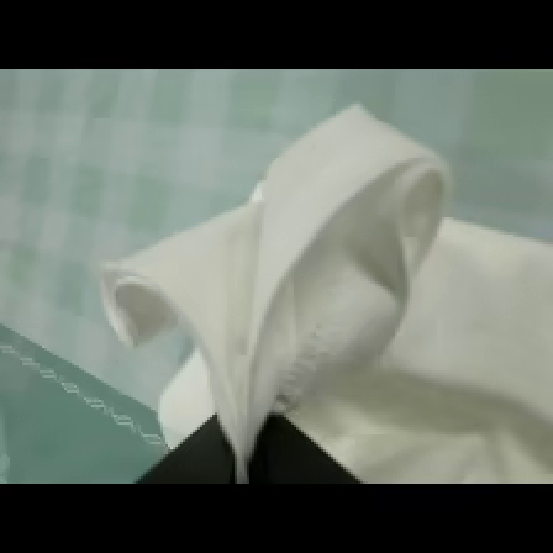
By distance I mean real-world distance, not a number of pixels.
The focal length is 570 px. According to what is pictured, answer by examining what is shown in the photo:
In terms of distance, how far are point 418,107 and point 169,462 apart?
0.218m

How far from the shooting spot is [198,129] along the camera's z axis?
0.378 m

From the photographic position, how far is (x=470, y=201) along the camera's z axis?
0.257 metres

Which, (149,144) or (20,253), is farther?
(20,253)

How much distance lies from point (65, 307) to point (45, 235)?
0.072 m

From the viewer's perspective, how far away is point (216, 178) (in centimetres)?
36.5

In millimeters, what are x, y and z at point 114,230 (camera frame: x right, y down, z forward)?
(-97, -59, 437)

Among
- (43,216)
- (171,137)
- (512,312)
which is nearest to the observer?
(512,312)

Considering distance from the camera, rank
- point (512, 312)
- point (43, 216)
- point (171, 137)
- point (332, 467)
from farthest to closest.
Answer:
1. point (43, 216)
2. point (171, 137)
3. point (512, 312)
4. point (332, 467)

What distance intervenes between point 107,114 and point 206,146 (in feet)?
0.391

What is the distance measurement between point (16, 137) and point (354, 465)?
45.2cm

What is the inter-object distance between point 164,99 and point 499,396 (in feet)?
0.966

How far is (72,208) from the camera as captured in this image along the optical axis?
18.70 inches

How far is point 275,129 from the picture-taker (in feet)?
1.094

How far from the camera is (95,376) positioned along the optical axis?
0.447 meters

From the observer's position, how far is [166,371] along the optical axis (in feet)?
1.291

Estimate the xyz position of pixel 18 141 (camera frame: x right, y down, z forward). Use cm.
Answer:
(-21.0, -15.7, 53.7)

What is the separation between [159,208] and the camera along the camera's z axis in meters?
0.402

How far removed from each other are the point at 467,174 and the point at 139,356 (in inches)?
10.00

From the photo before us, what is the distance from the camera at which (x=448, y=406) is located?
0.843ft

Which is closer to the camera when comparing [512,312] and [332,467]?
[332,467]

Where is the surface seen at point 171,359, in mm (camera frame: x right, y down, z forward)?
(-47, 36, 390)

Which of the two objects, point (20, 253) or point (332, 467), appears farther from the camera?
point (20, 253)
